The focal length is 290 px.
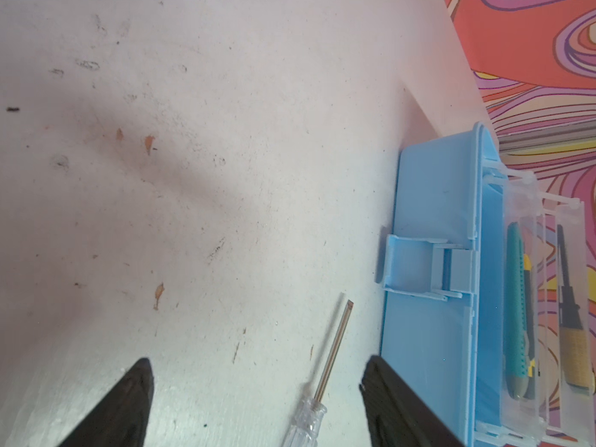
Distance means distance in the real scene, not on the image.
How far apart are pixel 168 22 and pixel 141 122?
5.0 centimetres

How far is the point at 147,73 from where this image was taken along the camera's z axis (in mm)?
119

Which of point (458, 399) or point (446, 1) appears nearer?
point (458, 399)

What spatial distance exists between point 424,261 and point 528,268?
0.157m

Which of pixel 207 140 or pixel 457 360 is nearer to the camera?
pixel 207 140

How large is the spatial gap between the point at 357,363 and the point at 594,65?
72.5cm

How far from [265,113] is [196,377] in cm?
14.2

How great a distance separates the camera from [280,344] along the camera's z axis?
0.603 feet

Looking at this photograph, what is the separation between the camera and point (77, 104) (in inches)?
3.88

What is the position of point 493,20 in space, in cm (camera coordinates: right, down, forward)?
(33.3, -33.1, 54.2)

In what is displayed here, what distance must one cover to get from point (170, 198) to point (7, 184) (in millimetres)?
58

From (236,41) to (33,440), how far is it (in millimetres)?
190

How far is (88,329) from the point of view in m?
0.102

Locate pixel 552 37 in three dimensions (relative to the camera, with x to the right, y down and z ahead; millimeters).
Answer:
(439, -308, 564)

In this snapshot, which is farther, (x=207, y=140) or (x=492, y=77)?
(x=492, y=77)

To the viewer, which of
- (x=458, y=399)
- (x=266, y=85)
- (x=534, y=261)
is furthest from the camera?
(x=534, y=261)

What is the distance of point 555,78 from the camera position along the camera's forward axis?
0.648m

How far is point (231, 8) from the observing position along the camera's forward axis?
0.156 metres

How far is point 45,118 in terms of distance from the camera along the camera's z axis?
9.1 centimetres

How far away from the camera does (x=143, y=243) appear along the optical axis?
11.8 centimetres

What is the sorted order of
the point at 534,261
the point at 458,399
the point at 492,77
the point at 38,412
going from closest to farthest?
the point at 38,412
the point at 458,399
the point at 534,261
the point at 492,77

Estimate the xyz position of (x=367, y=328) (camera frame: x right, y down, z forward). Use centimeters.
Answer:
(5.9, 8.6, 27.0)

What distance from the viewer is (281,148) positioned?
0.610 feet
